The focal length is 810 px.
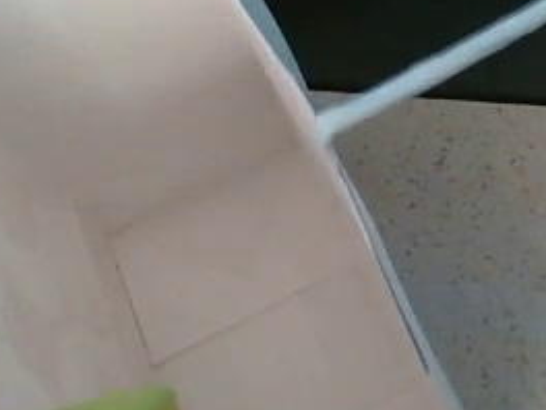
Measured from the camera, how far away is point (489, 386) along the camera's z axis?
1.178 ft

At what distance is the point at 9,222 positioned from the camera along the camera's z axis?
0.304 meters

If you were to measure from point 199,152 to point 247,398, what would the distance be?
0.114 m

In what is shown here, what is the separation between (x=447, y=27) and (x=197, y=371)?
0.195 metres

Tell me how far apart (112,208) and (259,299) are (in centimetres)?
8.1

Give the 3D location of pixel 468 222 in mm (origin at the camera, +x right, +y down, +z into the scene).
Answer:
(95, 9, 388)

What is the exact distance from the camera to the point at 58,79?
295 millimetres

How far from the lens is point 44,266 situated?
0.323 m

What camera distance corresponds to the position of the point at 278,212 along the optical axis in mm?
412

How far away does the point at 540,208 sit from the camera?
0.383 m

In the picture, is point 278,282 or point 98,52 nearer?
point 98,52

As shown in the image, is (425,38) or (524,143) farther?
(524,143)

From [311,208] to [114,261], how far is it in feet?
0.318

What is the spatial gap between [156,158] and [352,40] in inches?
4.20

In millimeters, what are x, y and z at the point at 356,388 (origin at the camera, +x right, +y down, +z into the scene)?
(39, 82, 372)

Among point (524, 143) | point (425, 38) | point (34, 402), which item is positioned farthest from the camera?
point (524, 143)

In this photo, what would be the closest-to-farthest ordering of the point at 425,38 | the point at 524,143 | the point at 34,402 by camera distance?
the point at 34,402
the point at 425,38
the point at 524,143

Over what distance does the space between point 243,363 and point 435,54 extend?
6.71 inches

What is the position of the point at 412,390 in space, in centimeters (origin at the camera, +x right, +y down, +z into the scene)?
(6.3, 8.3, 36.7)

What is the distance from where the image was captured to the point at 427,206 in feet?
1.299

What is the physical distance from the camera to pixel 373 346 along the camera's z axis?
1.237 ft

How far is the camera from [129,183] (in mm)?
382
